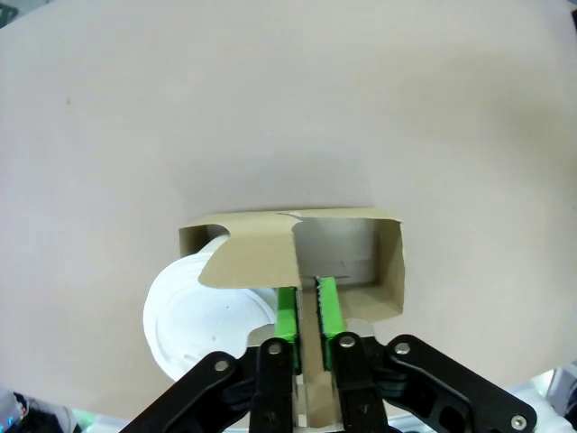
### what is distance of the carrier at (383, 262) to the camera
338 mm

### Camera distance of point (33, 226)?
334 mm

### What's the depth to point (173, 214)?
336 mm

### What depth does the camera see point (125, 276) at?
343 mm

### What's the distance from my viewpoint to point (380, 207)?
338 mm

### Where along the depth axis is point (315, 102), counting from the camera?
325 mm

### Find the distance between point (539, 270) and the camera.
349 mm

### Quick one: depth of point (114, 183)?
331 mm

